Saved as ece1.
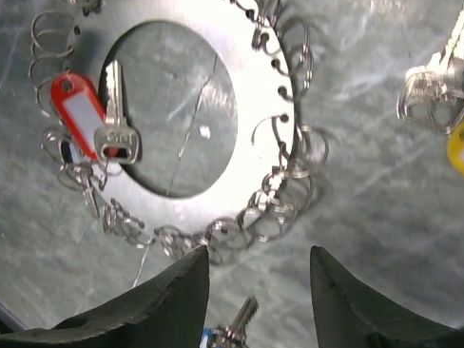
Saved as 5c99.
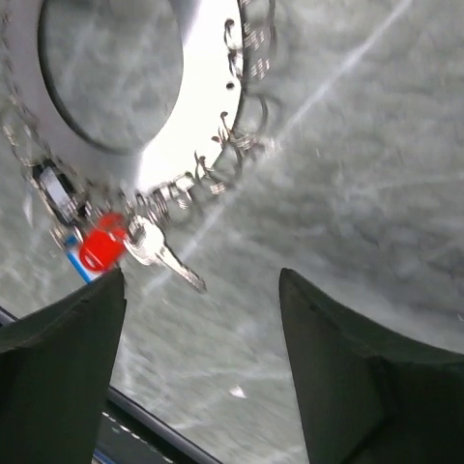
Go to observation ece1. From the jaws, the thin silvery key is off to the right as seen in the photo.
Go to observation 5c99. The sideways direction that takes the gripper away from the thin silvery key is right.
